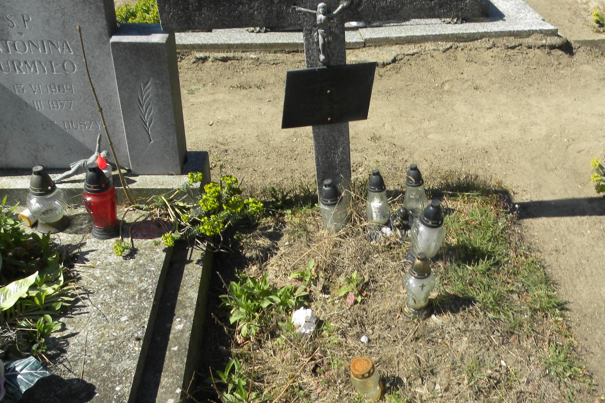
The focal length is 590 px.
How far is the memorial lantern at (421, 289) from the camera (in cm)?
190.3
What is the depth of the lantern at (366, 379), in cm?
168.8
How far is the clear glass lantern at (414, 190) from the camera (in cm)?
235.8
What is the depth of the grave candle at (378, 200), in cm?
220.0
